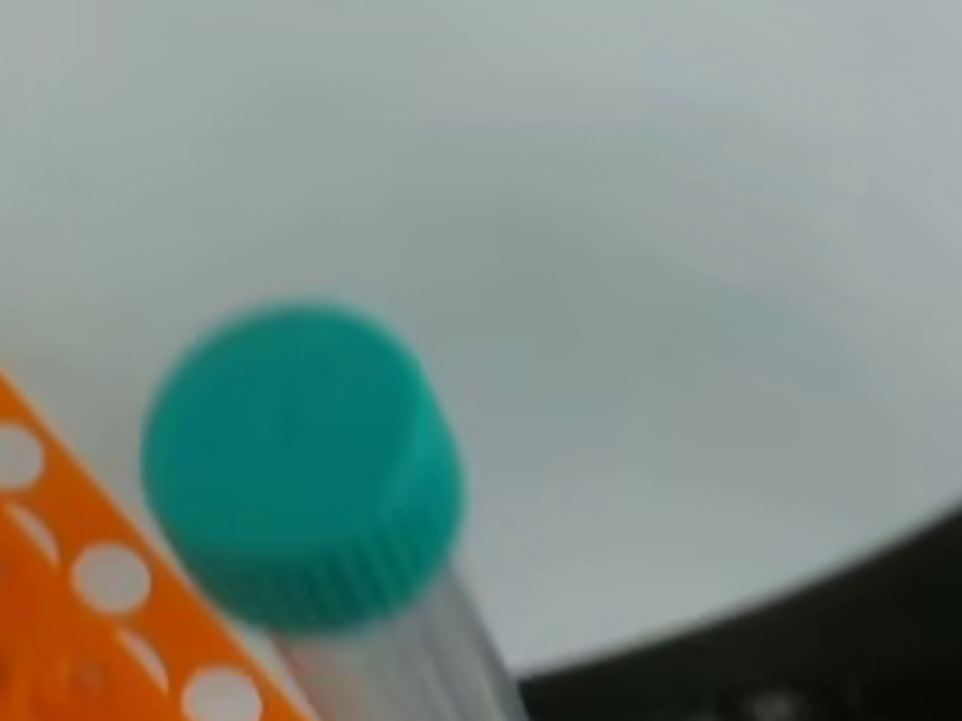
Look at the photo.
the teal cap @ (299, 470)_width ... 1.8 cm
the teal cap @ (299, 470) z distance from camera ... 12.8 cm
